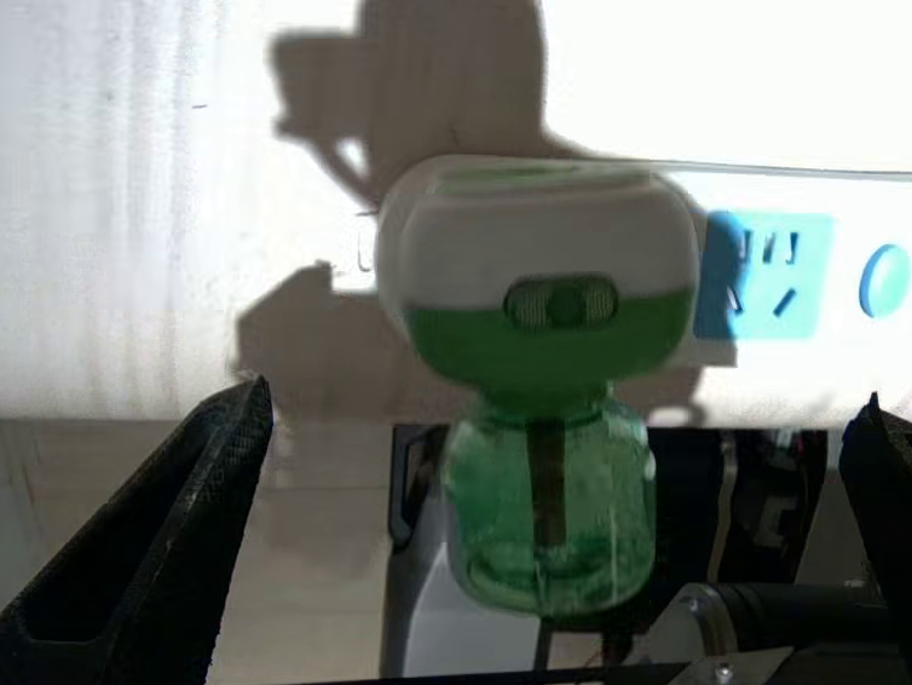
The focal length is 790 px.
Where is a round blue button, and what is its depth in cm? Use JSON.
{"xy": [884, 280], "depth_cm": 21.1}
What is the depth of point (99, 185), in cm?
21.6
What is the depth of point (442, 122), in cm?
21.6
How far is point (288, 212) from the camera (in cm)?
22.2
